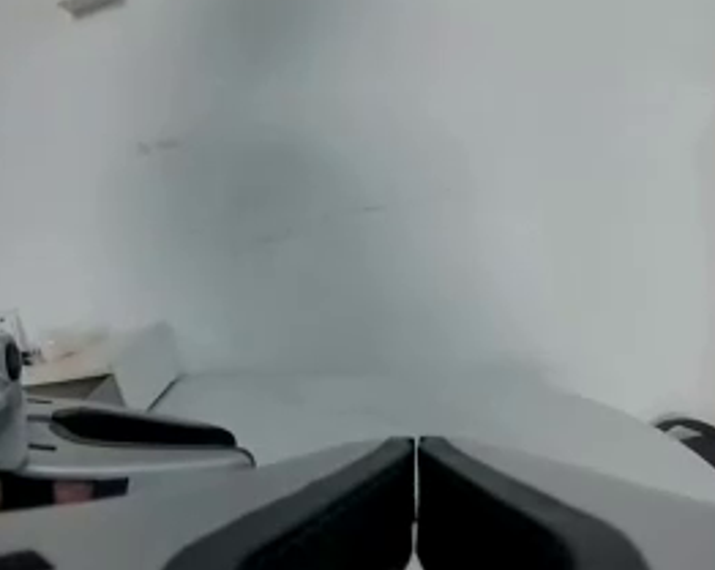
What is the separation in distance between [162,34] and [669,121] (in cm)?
75.3

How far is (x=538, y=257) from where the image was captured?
0.539 meters

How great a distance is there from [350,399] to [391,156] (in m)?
0.299

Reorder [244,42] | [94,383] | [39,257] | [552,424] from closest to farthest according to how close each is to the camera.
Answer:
1. [552,424]
2. [94,383]
3. [244,42]
4. [39,257]

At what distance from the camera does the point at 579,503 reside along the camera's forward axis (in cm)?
7.2

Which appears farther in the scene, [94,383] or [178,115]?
[178,115]

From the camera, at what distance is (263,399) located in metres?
0.471

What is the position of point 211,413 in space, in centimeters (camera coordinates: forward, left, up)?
(45.5, 16.4, -14.5)

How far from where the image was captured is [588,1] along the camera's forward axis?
1.496ft

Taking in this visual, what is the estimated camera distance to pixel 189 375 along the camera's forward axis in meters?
0.570

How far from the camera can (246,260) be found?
53.7 centimetres

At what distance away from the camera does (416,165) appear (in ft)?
1.678

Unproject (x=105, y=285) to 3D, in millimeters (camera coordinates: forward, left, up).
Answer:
(543, 352, -7)

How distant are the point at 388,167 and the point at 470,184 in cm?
11.1

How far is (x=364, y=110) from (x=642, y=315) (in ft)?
1.716

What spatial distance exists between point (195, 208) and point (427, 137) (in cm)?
31.7

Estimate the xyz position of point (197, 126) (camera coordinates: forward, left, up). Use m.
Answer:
(0.500, 0.211, 0.200)

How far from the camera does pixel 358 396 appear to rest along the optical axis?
438mm

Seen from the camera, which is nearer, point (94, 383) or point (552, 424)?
point (552, 424)

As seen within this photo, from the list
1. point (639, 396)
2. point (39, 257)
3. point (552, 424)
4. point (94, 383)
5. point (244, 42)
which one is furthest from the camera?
point (639, 396)

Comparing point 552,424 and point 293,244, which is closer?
point 552,424

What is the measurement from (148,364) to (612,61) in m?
0.758

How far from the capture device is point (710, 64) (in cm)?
47.0
